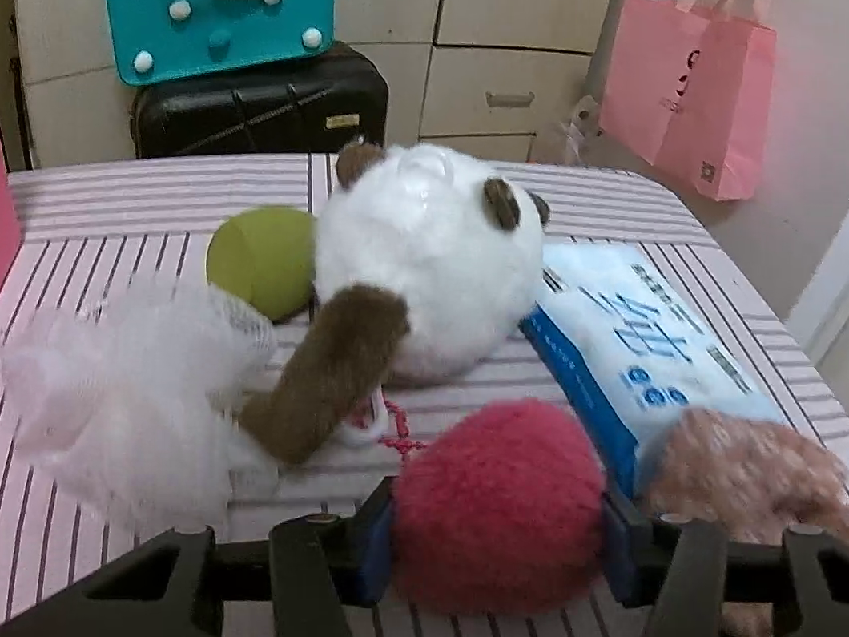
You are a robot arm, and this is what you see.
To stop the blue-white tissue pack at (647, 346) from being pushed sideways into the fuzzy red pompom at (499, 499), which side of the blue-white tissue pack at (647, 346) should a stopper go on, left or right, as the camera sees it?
left
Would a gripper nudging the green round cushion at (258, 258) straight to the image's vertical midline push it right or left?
right
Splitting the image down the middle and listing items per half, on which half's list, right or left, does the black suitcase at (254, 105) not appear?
right
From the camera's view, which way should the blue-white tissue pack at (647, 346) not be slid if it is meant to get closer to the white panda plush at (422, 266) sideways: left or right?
right
